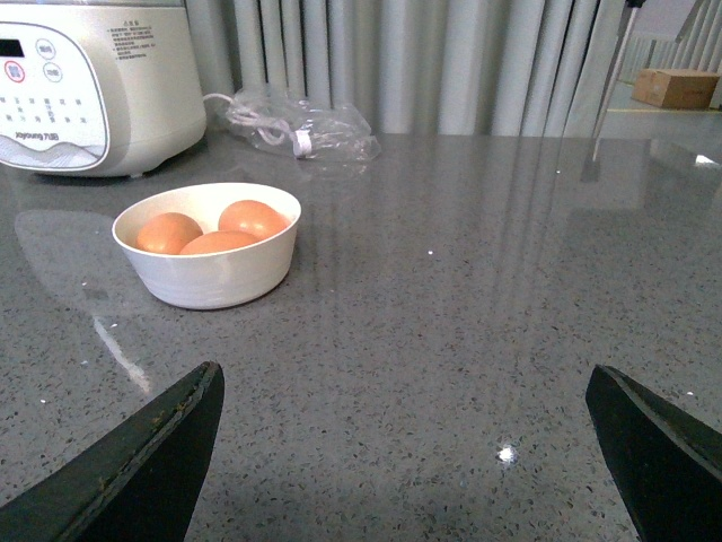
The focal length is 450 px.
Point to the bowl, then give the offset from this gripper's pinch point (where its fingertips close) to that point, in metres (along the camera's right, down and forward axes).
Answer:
(209, 276), offset (-0.095, -0.023, 0.158)

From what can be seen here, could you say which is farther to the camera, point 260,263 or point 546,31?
point 546,31

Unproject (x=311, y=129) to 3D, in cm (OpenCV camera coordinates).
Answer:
(-6.2, -18.4, 56.1)

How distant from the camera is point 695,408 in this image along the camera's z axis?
219 millimetres

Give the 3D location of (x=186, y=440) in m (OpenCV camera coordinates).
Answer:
(-0.032, 0.031, 0.083)

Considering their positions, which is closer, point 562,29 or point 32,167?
point 32,167

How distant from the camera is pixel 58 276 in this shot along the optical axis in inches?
12.67

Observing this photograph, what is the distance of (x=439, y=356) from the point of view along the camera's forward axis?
25.0 cm

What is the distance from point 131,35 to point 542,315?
44.7 cm

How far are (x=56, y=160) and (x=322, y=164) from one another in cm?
28.0

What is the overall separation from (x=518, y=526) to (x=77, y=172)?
1.646 feet

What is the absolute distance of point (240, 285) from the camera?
0.272 meters

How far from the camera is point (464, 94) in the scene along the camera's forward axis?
0.670m

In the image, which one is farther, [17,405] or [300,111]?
[300,111]

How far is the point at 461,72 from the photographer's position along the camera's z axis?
65.6 cm

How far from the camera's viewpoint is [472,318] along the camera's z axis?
0.281m

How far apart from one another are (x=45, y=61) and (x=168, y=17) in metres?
0.135

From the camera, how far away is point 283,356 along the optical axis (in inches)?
9.82
